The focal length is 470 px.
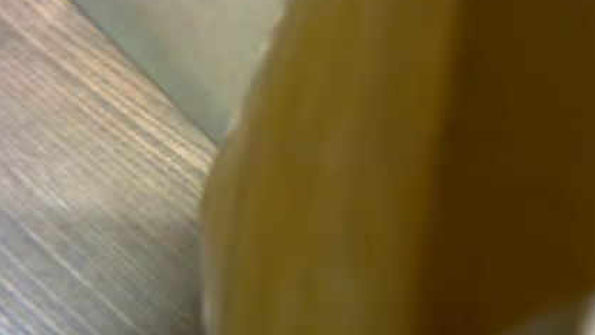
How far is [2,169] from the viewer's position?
25.0 centimetres

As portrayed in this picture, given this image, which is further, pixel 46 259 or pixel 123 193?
pixel 123 193

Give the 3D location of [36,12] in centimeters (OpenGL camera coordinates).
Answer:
(-16.6, 9.9, -31.3)

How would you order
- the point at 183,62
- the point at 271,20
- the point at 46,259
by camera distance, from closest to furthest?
1. the point at 46,259
2. the point at 271,20
3. the point at 183,62

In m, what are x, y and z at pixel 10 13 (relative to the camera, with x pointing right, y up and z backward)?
(-0.176, 0.095, -0.304)

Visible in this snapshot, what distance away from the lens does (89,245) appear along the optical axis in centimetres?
24.8

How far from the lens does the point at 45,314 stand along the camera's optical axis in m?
0.223

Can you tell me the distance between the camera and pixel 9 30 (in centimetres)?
29.7

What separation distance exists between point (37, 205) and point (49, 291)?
1.83 inches

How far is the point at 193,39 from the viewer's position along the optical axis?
0.982 ft

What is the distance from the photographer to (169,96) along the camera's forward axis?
1.065 feet

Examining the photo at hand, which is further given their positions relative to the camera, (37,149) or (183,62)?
(183,62)

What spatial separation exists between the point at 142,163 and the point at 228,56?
83 millimetres

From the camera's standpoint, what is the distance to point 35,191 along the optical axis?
0.251 metres

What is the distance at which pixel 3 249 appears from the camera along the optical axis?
0.230 metres

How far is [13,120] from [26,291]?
0.098 metres

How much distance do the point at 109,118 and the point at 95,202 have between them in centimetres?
5.9

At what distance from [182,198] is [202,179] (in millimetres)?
20

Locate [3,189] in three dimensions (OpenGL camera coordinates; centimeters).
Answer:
(-14.7, -1.1, -24.5)

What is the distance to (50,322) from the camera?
22.2cm

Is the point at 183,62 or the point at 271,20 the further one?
the point at 183,62

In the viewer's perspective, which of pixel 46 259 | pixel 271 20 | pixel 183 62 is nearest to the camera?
pixel 46 259

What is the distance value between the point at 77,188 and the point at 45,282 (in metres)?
0.054
